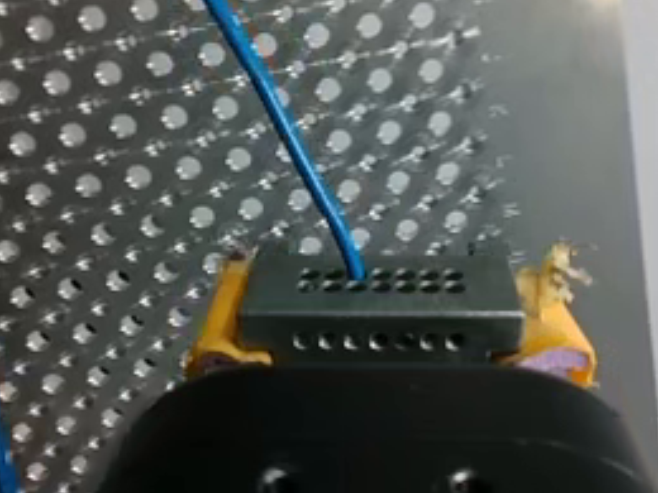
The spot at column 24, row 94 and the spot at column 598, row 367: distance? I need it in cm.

25.6 cm

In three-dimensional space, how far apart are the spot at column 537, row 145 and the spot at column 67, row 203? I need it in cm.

18.8 cm

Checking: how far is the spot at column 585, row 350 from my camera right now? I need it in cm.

11.4 cm

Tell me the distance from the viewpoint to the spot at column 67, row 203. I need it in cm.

31.0 cm

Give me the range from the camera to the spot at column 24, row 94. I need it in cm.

29.8 cm

